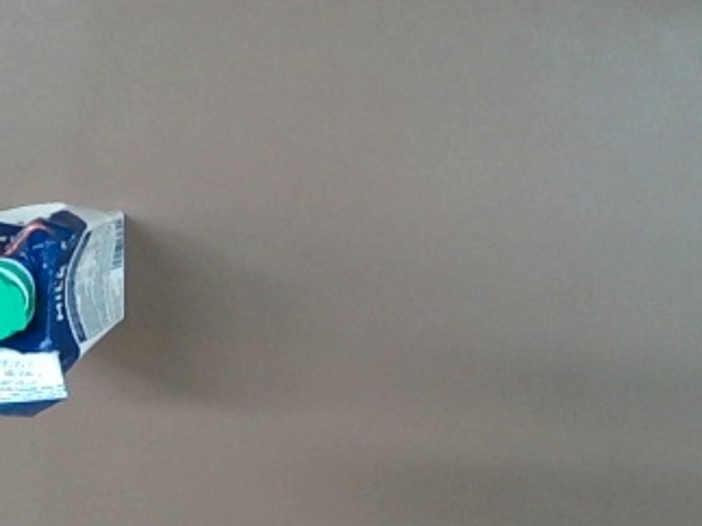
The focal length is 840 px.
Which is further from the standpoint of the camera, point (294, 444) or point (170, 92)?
point (294, 444)

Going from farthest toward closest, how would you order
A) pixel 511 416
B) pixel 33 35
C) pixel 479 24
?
1. pixel 511 416
2. pixel 479 24
3. pixel 33 35

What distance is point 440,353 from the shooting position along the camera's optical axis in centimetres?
56.6

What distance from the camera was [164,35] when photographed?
0.516m

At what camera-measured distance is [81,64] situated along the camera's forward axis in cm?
51.1

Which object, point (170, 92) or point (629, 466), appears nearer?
point (170, 92)

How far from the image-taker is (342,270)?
1.805 ft

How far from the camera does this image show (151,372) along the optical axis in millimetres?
541

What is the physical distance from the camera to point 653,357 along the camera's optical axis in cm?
58.6

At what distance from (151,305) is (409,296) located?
0.168m

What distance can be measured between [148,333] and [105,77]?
0.165 metres

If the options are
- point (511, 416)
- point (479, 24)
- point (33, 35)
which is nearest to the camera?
point (33, 35)

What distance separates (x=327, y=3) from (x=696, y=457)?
389 mm

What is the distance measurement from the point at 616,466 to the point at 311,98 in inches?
12.61

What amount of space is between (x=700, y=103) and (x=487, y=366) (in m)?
0.210

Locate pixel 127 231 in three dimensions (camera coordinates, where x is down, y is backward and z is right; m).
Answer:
(-0.020, -0.528, -0.143)

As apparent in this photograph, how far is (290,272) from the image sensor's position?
54.6cm

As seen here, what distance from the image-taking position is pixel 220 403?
1.806ft

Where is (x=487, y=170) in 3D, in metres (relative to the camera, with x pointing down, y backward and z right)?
(-0.058, -0.554, 0.084)

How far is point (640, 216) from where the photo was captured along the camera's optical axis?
57.2 cm

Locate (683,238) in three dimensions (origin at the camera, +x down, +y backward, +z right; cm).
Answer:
(-1.5, -57.8, 21.1)

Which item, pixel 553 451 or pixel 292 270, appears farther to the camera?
pixel 553 451

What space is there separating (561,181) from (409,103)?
11.0cm
